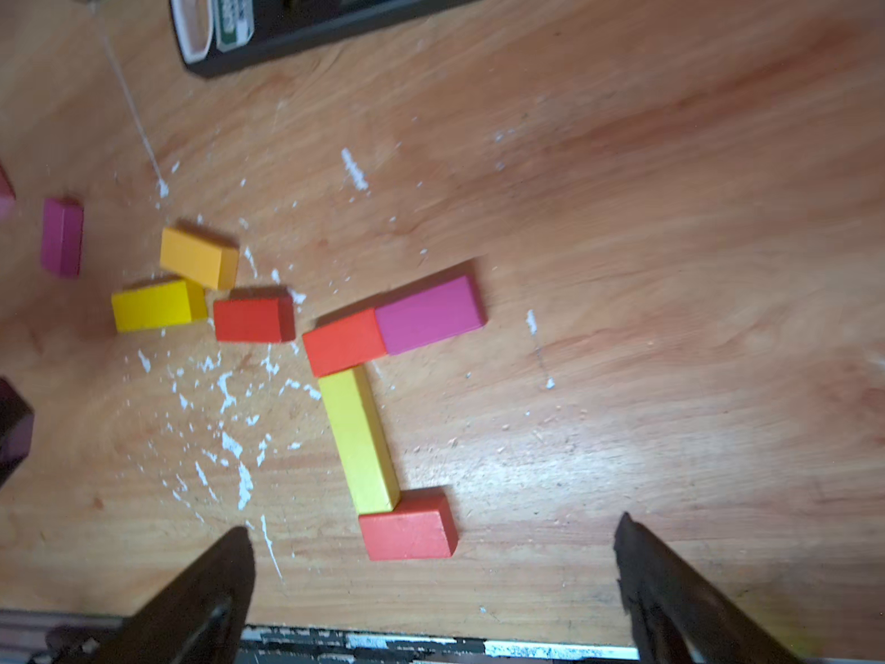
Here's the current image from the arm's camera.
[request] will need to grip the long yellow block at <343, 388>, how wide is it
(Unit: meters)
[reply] 0.033 m.
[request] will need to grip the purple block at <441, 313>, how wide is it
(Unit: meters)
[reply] 0.028 m.
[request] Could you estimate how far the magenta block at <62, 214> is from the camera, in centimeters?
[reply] 32.1 cm.
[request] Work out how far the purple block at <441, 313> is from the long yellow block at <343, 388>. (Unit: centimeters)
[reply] 8.3 cm.
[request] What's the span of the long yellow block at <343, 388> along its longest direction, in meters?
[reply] 0.089 m.
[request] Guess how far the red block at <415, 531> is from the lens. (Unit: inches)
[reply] 9.3 in.
